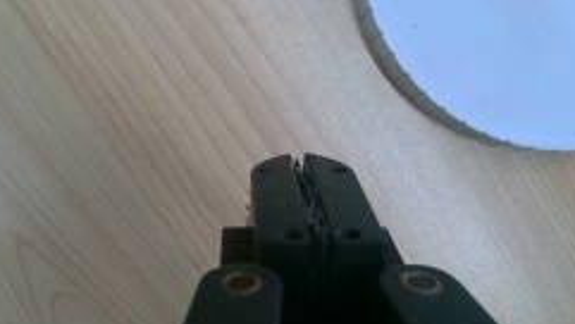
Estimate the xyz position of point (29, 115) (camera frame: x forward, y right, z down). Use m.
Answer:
(0.215, -0.110, -0.020)

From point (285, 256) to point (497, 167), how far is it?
175 mm

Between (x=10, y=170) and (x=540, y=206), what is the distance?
9.04 inches

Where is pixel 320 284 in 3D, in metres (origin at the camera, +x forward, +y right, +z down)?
(0.083, 0.005, 0.020)

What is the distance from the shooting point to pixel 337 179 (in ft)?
0.362

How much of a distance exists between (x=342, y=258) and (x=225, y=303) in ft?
0.072

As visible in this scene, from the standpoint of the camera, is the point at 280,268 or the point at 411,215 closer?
the point at 280,268

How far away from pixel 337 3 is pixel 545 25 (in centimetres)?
8.6

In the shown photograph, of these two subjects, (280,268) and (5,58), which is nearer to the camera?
(280,268)

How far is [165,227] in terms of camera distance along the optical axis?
0.220 meters

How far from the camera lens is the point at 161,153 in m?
0.219

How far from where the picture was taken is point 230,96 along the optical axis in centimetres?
22.1

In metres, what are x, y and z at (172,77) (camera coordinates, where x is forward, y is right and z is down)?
(0.219, -0.049, -0.036)

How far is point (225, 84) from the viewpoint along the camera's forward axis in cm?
22.1

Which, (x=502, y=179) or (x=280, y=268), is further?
(x=502, y=179)

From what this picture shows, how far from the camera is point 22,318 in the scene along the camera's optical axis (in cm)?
21.5

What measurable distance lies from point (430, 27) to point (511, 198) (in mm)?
83

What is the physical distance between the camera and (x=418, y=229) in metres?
0.229

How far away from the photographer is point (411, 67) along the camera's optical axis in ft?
0.699

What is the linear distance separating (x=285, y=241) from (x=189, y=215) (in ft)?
0.476

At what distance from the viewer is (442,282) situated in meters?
0.074
